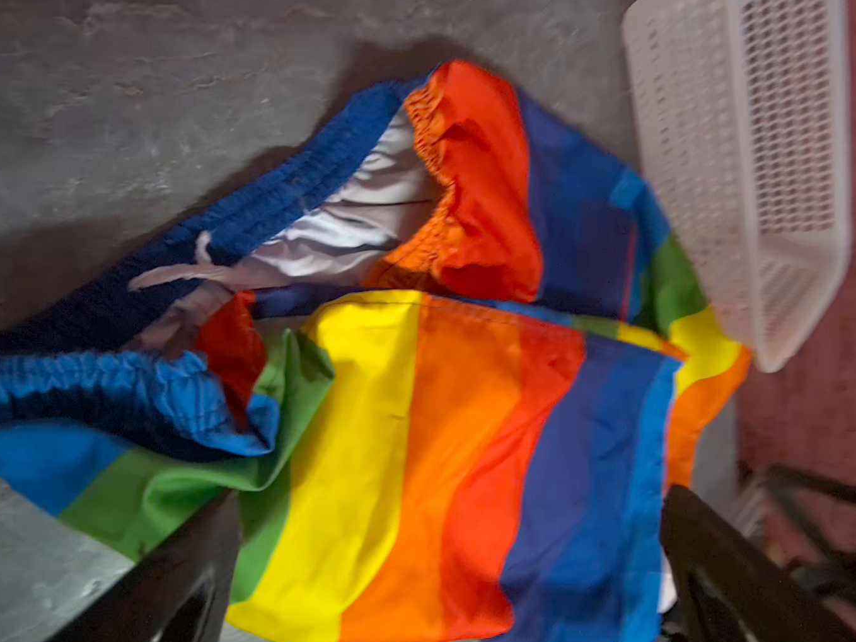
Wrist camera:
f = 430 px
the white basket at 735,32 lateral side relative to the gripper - right
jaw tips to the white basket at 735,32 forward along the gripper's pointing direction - 265 mm
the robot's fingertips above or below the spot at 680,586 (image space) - above
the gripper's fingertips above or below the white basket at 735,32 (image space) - below
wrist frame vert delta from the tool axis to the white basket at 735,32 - up 94 mm
